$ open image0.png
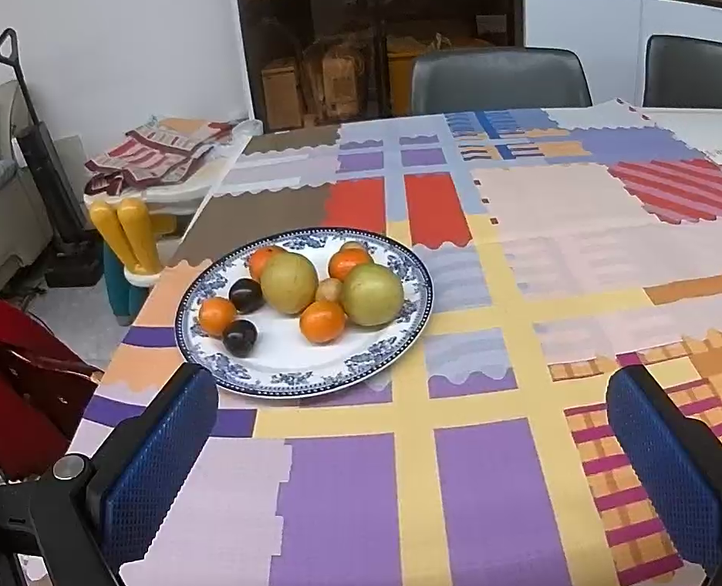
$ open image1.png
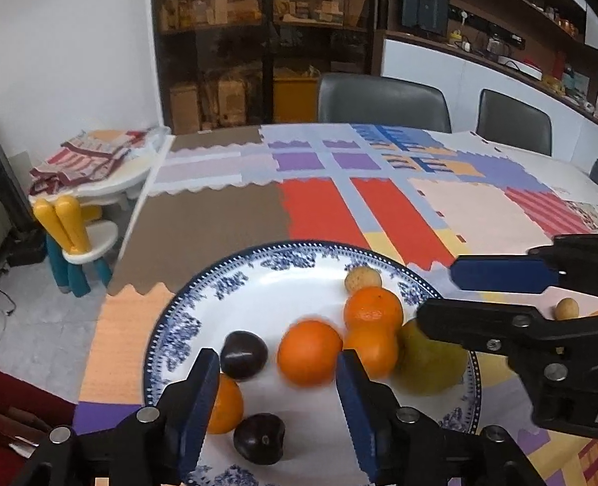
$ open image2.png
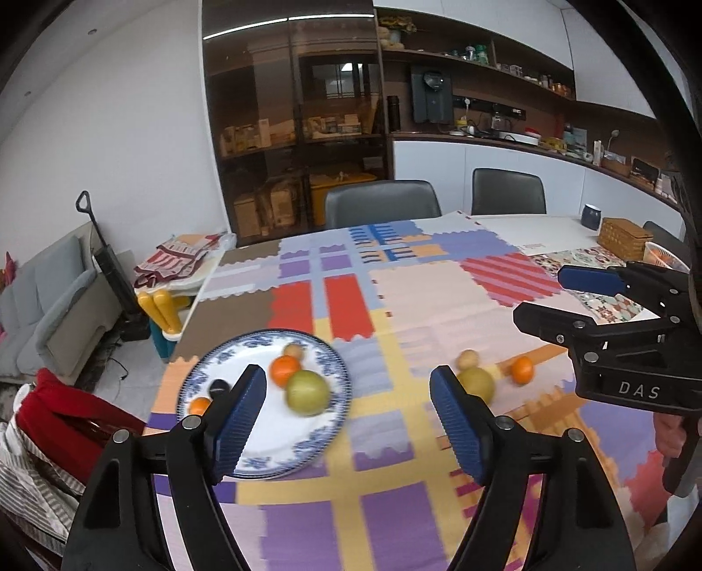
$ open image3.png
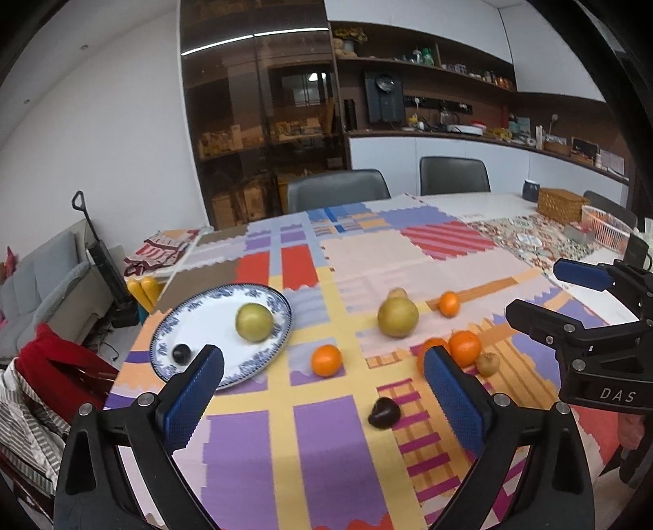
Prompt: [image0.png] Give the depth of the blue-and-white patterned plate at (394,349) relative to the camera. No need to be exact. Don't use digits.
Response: thirty-four centimetres

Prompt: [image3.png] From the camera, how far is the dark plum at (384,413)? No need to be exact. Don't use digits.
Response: nineteen centimetres

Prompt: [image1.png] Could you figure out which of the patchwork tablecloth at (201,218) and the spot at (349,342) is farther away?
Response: the patchwork tablecloth at (201,218)

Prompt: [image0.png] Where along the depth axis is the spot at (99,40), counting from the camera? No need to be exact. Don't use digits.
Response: one hundred forty-eight centimetres

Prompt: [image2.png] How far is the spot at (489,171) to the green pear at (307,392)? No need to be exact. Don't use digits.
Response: one hundred six centimetres

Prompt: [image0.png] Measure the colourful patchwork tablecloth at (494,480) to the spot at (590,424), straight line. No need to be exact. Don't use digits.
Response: eight centimetres

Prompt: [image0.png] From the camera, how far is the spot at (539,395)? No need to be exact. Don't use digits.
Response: thirty centimetres

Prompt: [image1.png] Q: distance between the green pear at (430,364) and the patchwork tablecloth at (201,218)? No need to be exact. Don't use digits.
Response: twenty-six centimetres

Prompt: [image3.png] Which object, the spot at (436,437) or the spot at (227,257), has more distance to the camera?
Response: the spot at (227,257)

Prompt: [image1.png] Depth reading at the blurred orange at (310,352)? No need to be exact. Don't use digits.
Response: sixteen centimetres

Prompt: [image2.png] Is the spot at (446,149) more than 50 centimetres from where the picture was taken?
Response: yes

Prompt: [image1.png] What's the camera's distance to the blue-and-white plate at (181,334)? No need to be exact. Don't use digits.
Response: nineteen centimetres

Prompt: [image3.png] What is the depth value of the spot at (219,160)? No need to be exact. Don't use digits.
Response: one hundred twenty-six centimetres

